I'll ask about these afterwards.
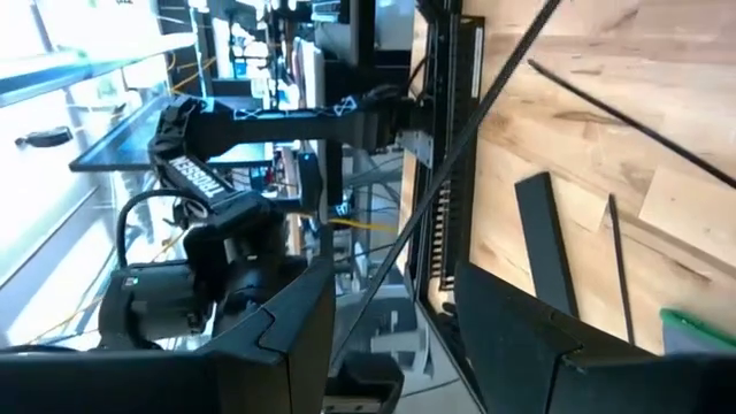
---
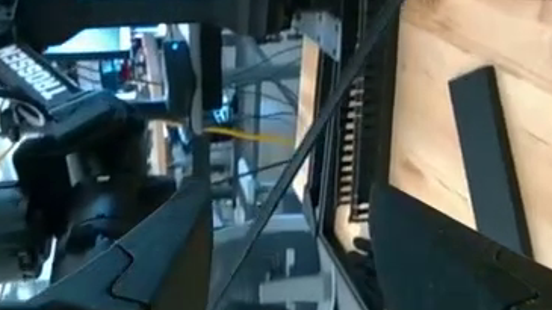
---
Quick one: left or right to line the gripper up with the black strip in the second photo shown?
right
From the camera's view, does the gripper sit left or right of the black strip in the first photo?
left
